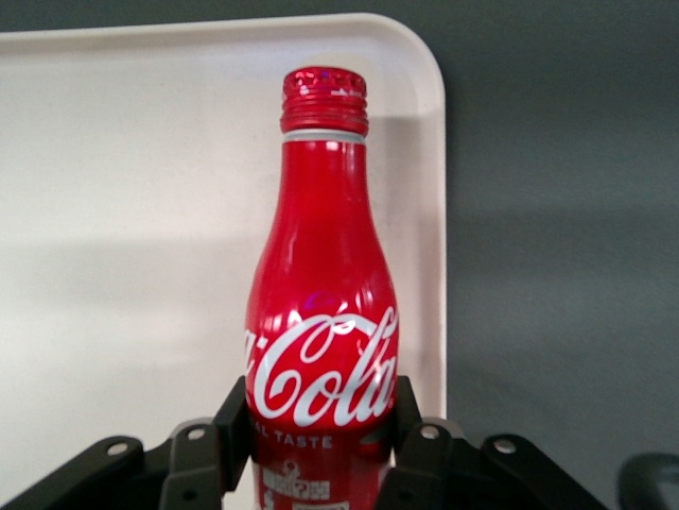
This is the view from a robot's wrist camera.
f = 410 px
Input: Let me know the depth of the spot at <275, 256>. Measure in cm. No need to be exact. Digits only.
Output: 13
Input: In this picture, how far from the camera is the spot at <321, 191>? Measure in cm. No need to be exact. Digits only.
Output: 12
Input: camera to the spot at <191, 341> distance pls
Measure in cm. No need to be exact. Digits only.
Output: 20
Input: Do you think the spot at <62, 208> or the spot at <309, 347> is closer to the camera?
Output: spot at <309, 347>
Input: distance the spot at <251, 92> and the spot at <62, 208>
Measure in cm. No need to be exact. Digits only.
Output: 11
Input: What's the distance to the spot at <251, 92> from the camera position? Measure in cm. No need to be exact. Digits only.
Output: 19
